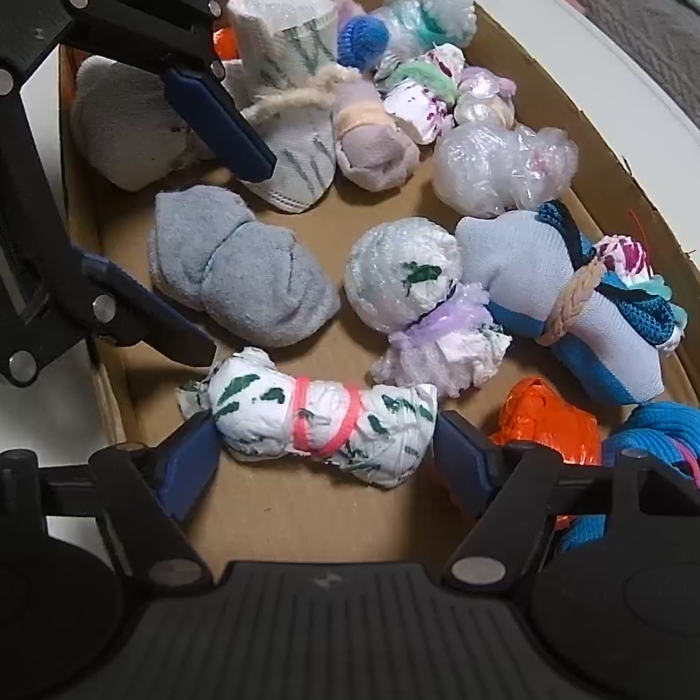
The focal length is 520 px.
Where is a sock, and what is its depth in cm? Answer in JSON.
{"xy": [243, 270], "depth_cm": 16.4}
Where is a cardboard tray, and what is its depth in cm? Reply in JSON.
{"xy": [288, 510], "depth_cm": 16.4}
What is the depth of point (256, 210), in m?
0.22
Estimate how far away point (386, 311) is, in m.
0.17
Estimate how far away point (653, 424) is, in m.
0.16
